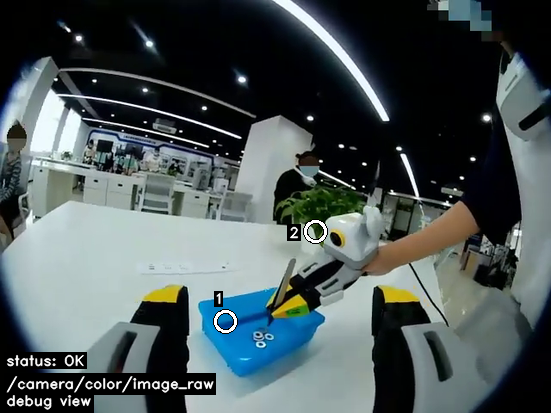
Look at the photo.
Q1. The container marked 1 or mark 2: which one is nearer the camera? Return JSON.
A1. {"answer": "container marked 1"}

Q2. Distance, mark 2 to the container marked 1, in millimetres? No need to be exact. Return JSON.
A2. {"answer_mm": 513}

